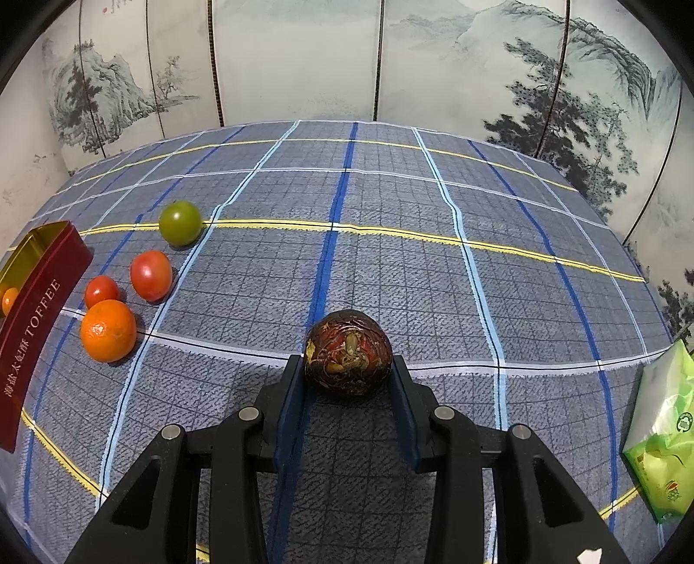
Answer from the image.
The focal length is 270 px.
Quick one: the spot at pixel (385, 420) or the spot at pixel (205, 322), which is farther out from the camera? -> The spot at pixel (205, 322).
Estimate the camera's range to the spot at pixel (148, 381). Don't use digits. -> Twelve centimetres.
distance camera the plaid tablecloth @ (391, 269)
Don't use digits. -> Seventeen centimetres.
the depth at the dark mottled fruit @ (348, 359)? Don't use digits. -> Ten centimetres.
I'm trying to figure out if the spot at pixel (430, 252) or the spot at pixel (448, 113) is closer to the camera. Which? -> The spot at pixel (430, 252).
